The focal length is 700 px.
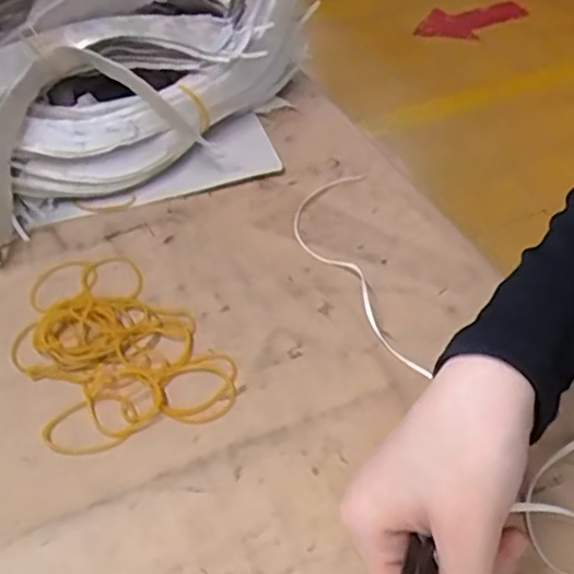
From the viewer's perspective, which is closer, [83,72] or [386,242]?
[386,242]

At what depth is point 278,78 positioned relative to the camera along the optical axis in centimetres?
58.8

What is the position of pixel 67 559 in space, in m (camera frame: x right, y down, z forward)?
(-0.099, 0.124, 0.316)

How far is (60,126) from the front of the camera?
502mm

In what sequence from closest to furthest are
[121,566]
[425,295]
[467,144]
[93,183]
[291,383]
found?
[121,566] → [291,383] → [425,295] → [93,183] → [467,144]

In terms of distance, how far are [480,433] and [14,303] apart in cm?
31.4

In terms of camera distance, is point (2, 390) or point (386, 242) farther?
point (386, 242)

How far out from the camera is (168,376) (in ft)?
1.279

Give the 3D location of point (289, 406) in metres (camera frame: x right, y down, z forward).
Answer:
(0.002, 0.064, 0.369)

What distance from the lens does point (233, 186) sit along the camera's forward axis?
0.513 meters

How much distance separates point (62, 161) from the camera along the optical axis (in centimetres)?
49.7

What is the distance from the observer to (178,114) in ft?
1.738

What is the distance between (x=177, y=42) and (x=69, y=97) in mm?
89

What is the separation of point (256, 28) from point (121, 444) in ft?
1.096

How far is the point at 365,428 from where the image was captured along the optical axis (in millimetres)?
354

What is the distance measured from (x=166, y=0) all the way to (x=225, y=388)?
1.091 feet

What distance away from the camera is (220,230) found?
1.594 ft

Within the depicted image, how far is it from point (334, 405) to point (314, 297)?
84 mm

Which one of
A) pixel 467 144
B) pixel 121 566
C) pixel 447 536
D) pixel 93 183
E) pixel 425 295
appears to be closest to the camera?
pixel 447 536

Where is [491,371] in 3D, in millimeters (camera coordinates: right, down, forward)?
(80, 33, 264)

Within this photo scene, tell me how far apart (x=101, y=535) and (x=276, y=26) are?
395 mm

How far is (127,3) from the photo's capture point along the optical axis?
0.545 meters

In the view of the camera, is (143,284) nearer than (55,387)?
No
